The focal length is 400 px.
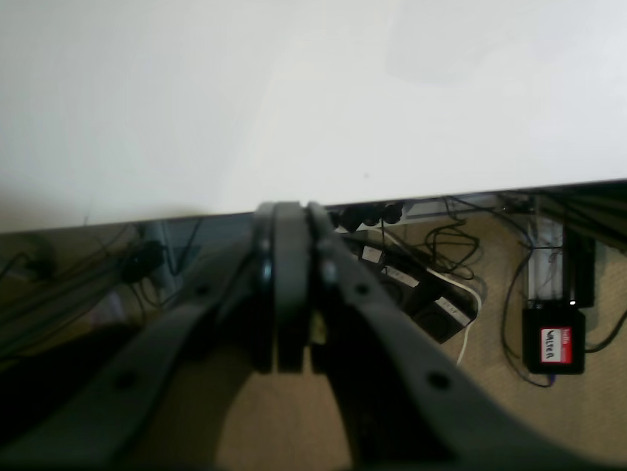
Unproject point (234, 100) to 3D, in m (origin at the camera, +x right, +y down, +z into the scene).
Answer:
(-0.033, -0.056, 0.166)

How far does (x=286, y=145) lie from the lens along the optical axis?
0.166m

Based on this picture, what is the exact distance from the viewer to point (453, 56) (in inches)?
5.92

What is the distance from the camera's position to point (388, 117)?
15.8 cm

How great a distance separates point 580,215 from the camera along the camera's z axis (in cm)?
60.1

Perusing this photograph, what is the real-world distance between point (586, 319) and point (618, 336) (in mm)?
74

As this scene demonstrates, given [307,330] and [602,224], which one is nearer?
[307,330]

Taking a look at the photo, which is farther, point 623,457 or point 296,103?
point 623,457

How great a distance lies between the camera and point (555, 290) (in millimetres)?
834

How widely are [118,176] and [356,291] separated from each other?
5.75 inches

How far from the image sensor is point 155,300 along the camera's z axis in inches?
38.21

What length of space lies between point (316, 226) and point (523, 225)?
34.03 inches

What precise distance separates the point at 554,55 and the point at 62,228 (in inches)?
8.72

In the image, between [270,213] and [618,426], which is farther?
[618,426]

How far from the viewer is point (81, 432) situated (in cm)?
5.1

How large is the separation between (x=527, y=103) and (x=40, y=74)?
207 mm

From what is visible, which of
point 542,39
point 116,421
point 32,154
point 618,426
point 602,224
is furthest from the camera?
point 618,426

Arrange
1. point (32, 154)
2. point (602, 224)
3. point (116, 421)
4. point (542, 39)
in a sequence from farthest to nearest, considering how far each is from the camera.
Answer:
point (602, 224)
point (32, 154)
point (542, 39)
point (116, 421)

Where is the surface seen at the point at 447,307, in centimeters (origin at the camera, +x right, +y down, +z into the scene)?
(28.4, 15.4, 87.6)

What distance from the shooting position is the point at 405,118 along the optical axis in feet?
0.516

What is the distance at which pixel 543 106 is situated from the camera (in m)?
0.149

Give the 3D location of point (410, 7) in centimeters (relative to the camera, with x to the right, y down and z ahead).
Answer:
(3.4, -8.2, 15.0)
